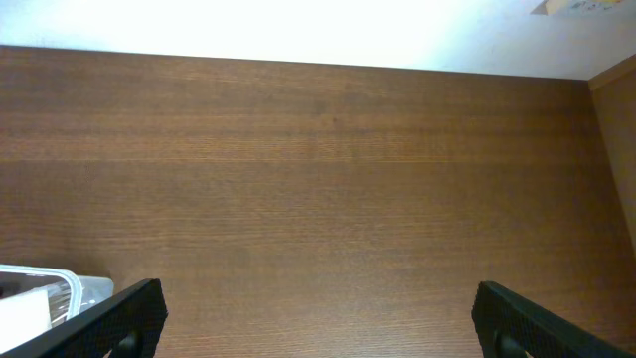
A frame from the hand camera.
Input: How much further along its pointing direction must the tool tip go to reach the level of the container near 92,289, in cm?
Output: 15.7 cm
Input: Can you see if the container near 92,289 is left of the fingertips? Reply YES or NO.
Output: YES
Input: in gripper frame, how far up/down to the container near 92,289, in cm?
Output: down: 15.0 cm
